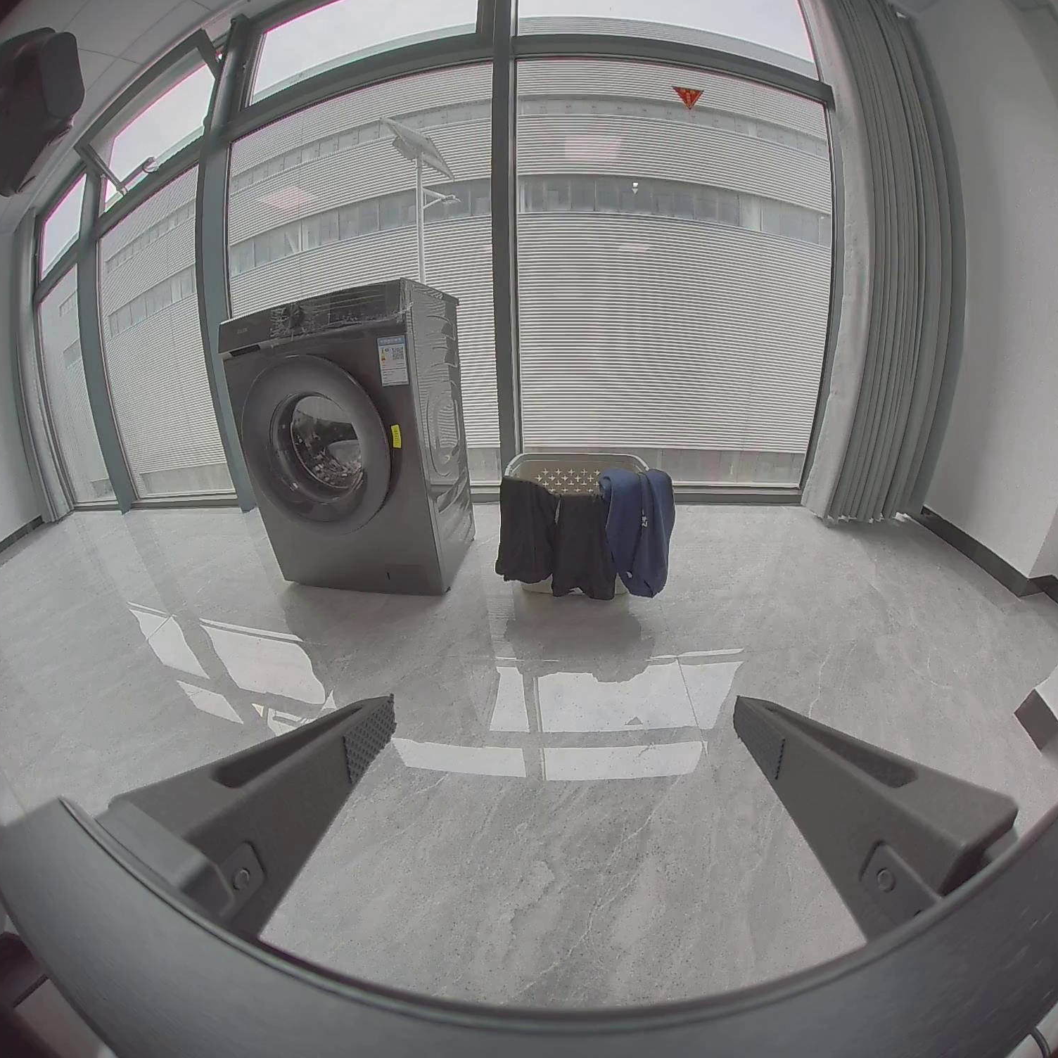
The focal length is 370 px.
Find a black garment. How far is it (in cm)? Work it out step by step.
Pixel: (527, 504)
Endpoints: (523, 581), (529, 481)
Apparent size = sqrt((529 - 523)^2 + (581 - 481)^2) = 100 px
Real size: about 24.7 cm
Distance = focal length * real size / apparent size = 370 * 24.7 / 100 = 91.4 cm
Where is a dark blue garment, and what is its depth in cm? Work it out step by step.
Pixel: (640, 523)
Endpoints: (635, 472), (643, 595)
Apparent size = sqrt((643 - 635)^2 + (595 - 472)^2) = 123 px
Real size: about 30.7 cm
Distance = focal length * real size / apparent size = 370 * 30.7 / 123 = 92.3 cm
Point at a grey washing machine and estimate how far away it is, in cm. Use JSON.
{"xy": [345, 384], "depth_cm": 73.0}
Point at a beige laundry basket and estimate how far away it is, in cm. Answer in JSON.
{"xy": [570, 474], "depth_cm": 113.0}
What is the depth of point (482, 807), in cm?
51.0
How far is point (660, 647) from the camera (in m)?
0.85
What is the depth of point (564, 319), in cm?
139.5
